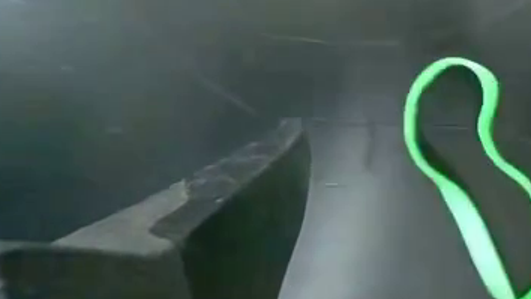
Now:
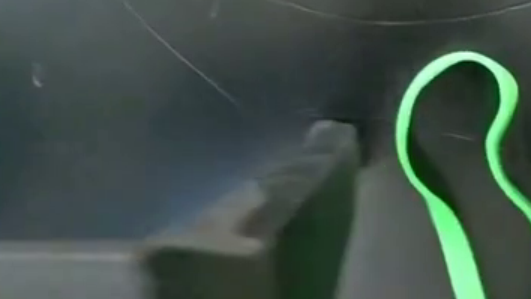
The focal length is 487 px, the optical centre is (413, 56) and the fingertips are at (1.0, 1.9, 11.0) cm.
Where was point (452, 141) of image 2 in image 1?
[450, 132]
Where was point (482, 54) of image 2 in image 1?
[465, 58]
